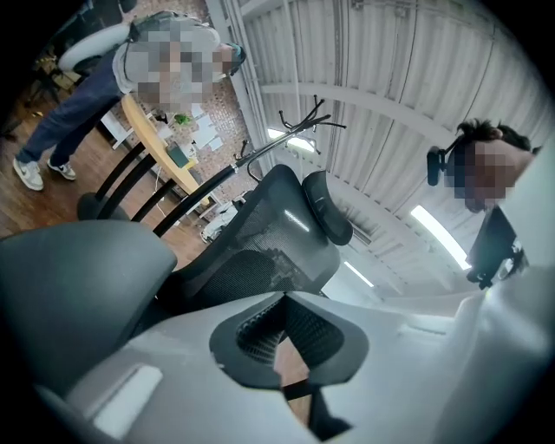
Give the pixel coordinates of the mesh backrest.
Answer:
[261, 239]

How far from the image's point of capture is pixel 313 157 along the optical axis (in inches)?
103.72

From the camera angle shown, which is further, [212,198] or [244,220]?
[212,198]

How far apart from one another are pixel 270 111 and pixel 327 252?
312.8cm

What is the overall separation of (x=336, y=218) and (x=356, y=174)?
211.4 cm

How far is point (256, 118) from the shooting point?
239.7 centimetres

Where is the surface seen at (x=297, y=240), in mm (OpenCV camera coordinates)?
(54, 54, 441)

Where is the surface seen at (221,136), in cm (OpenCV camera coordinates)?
(-130.5, -193.6, 241.0)

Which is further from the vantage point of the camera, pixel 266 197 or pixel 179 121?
pixel 179 121

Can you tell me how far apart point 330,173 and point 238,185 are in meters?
2.423

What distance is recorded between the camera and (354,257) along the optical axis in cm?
347.1

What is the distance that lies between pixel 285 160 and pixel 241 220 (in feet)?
10.558

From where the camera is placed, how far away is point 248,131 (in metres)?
2.703

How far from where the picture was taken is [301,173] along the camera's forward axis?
9.879 feet

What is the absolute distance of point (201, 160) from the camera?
2447 mm

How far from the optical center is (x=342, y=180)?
245.7 centimetres

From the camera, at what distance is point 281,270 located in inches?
15.76

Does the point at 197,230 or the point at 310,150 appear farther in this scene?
the point at 197,230
